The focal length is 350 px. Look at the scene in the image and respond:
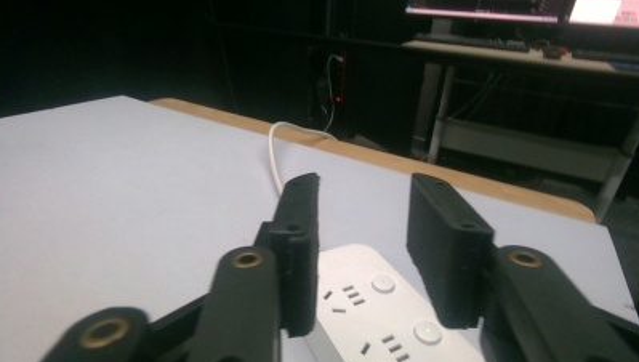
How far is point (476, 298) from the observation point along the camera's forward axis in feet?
0.250

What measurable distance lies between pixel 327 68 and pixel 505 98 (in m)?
1.034

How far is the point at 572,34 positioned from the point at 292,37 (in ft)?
3.809

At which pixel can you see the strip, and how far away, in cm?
(372,308), 21.0 cm

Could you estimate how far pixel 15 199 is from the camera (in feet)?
1.130

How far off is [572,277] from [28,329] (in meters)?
0.402

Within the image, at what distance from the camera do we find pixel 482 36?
1.589 meters

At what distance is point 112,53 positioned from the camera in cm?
124.4

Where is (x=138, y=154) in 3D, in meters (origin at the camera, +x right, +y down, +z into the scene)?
(-0.236, -0.035, 0.457)

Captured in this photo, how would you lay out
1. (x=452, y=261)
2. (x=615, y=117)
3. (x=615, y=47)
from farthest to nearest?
1. (x=615, y=117)
2. (x=615, y=47)
3. (x=452, y=261)

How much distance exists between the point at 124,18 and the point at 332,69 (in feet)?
4.150

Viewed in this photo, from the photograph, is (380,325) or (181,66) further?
(181,66)

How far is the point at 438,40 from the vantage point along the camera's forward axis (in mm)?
1423

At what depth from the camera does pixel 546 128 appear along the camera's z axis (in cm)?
178.2

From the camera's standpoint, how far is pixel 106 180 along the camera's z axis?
39.1 centimetres

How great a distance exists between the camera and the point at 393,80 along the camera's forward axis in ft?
6.997

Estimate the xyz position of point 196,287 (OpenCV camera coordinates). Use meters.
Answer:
(-0.090, 0.078, 0.256)

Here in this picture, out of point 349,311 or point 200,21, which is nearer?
point 349,311
